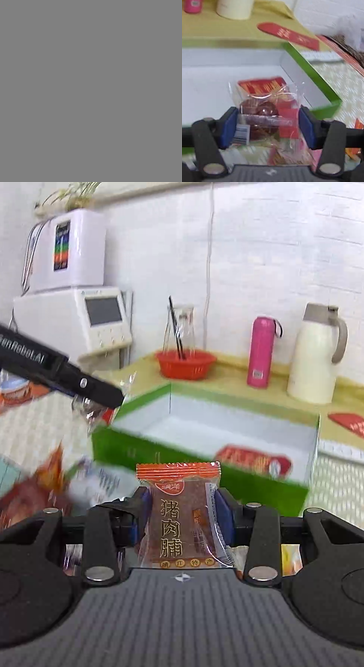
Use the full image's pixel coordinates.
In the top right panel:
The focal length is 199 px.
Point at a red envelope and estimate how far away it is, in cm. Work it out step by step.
Pixel: (289, 35)
Endpoints: (259, 23), (319, 46)
Span in the image = sqrt((319 - 259)^2 + (46 - 23)^2) = 64 px
True span ≈ 23.1 cm
Depth = focal length * true span / span in the image = 199 * 23.1 / 64 = 71.8 cm
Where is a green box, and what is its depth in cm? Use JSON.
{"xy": [310, 74], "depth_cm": 40.2}
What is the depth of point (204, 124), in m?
0.09
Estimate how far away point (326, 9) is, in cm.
102.5
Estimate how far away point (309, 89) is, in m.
0.40
